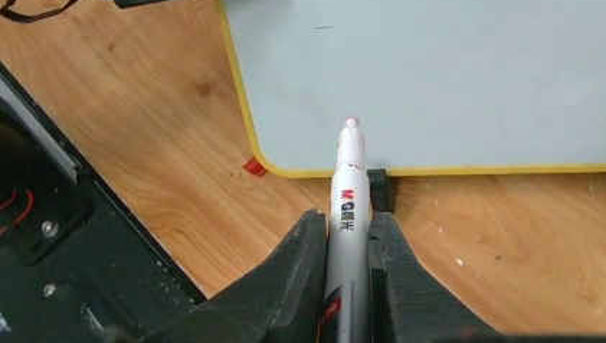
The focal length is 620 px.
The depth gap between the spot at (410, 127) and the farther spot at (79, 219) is 0.119 m.
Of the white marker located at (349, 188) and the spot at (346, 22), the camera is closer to the white marker located at (349, 188).
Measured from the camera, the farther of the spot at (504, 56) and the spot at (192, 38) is the spot at (192, 38).
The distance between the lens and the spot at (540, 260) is 0.388 m.
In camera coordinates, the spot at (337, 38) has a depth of 0.408 m.
